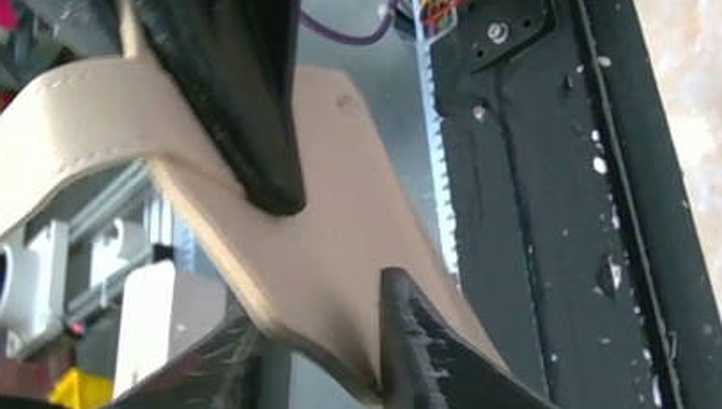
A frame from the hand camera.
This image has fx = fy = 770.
Q: What distance is the spot at pixel x=128, y=300 from the camera at? Use centimeters. No need to be exact.
A: 72
Q: Give me the depth of the spot at pixel x=689, y=103. Use centimeters. No need to be exact.
A: 40
Q: Along the viewing direction, how far away is the spot at pixel x=181, y=39? Use centimeters. No need to be exact.
A: 14
Q: Checking: how far is the spot at pixel x=514, y=169 from my camera right now? Use centimeters. No need to be exact.
A: 48
